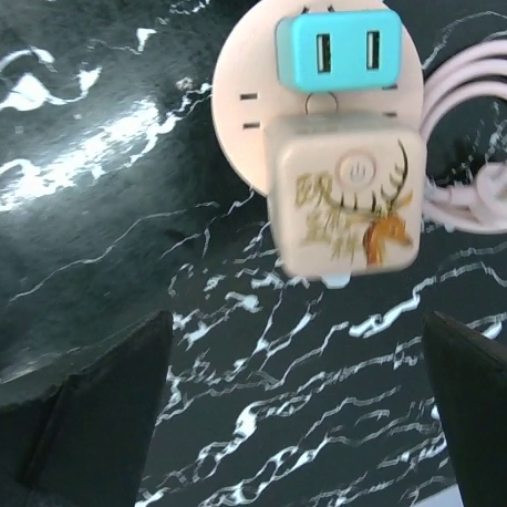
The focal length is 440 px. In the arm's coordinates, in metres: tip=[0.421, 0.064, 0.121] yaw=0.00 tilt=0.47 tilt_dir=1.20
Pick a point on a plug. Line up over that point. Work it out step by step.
Plug: pixel (330, 51)
Where the gripper would land: (262, 215)
Offset right in the picture ≈ 0.020 m
Offset up in the picture ≈ 0.085 m
Picture right, in the arm's axes = (cos(yaw), sin(yaw)) = (cos(0.00), sin(0.00)) = (1.000, 0.000)
Picture up, in the arm's axes = (-sin(yaw), cos(yaw)) = (0.000, 1.000)
Move = offset right × picture right + offset up × picture up = 0.020 × (1.000, 0.000) + 0.085 × (0.000, 1.000) = (0.020, 0.085) m
New position = tip + move = (0.421, 0.064) + (0.020, 0.085) = (0.441, 0.149) m
Length of the move = √(0.020² + 0.085²) = 0.087 m
Already lined up (within 0.02 m)? 0.087 ≥ 0.02, so no
